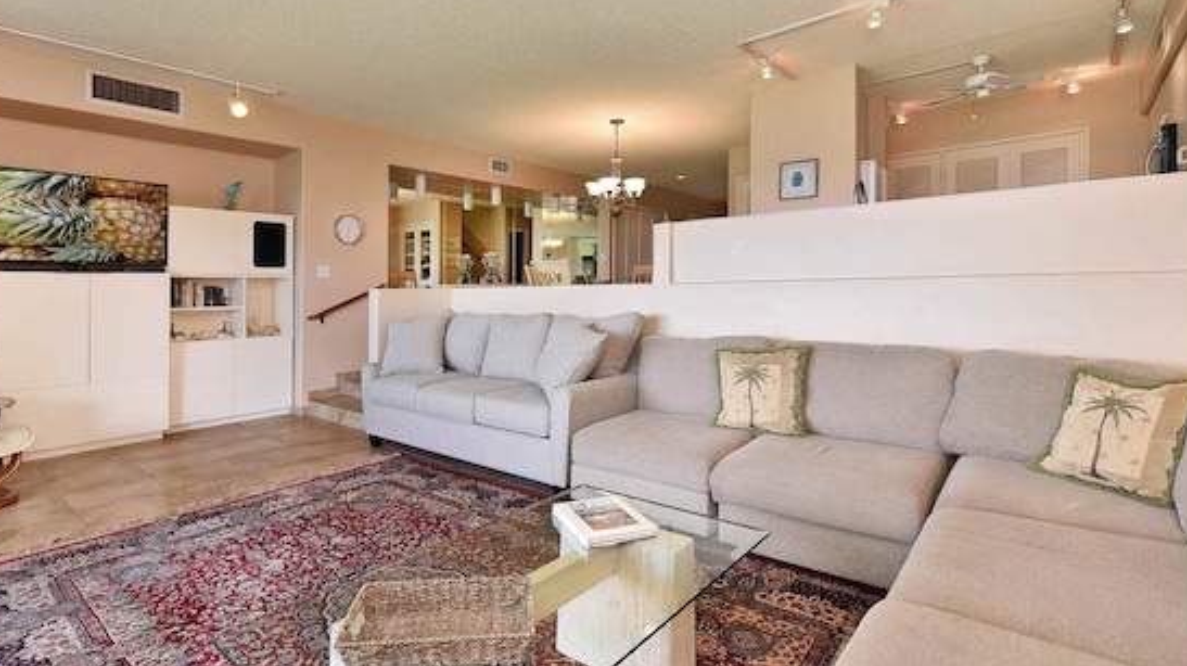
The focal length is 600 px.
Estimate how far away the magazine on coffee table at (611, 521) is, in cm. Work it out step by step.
Opposite edges: (559, 532), (648, 518)
Real span ≈ 28.3 cm
Span in pixels = √((648 - 559)² + (532 - 518)²) = 90 px
Depth = focal length · real span / span in pixels = 600 · 28.3 / 90 = 188.7 cm
